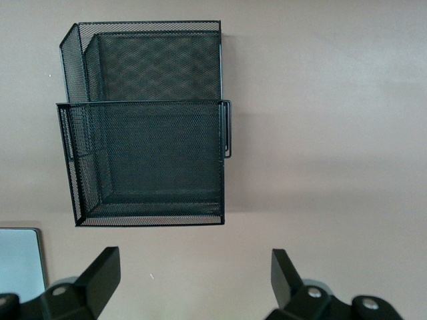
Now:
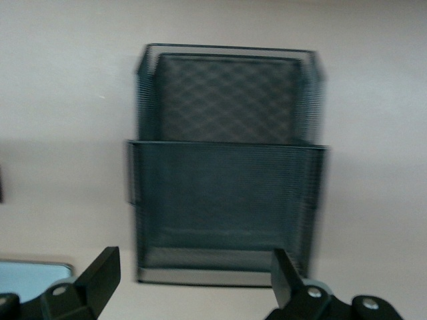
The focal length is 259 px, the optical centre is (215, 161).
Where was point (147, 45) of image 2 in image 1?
[75, 24]
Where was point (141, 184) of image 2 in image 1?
[75, 142]
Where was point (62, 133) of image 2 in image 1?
[17, 109]
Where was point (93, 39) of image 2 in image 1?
[34, 23]
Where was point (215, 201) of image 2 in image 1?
[156, 161]
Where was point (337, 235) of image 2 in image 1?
[270, 187]
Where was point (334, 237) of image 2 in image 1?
[267, 189]
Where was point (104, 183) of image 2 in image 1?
[59, 153]
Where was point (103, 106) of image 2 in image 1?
[51, 83]
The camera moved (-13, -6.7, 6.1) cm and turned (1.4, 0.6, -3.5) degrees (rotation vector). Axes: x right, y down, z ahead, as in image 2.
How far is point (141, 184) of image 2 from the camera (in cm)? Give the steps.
In image 1: (75, 142)
Lens distortion: small
With the camera's turn undone = (75, 142) rotated by (-1.4, -0.6, 3.5) degrees = (73, 140)
Parallax in x = 73 − 141 = -68 px
Pixels from centre = 73 − 215 = -142 px
Depth = (focal length × move right − pixels from centre × move ahead) ÷ parallax = (259 × (-13) − (-142) × 6.1) ÷ (-68) = (-3367 − (-866.2)) ÷ (-68) = -2500.8 ÷ (-68) = 36.8 cm
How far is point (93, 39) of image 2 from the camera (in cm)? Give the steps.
In image 1: (34, 23)
Lens distortion: small
With the camera's turn undone = (34, 23) rotated by (-1.4, -0.6, 3.5) degrees = (41, 19)
Parallax in x = 41 − 93 = -52 px
Pixels from centre = 41 − 215 = -174 px
Depth = (focal length × move right − pixels from centre × move ahead) ÷ parallax = (259 × (-13) − (-174) × 6.1) ÷ (-52) = (-3367 − (-1061.4)) ÷ (-52) = -2305.6 ÷ (-52) = 44.3 cm
